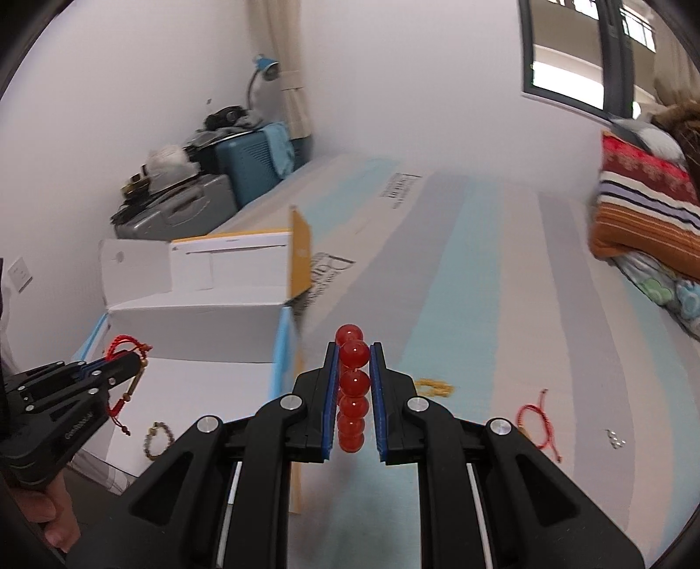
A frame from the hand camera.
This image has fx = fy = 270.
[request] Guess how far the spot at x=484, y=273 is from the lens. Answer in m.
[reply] Estimated at 0.553 m.
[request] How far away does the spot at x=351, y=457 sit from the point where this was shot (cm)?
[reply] 27.5 cm.
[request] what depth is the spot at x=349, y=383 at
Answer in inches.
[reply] I'd say 4.6 in.
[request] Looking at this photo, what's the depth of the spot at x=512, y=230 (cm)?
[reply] Close to 69.9 cm.
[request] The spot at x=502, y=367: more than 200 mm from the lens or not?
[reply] Yes
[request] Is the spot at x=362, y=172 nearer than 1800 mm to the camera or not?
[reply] Yes
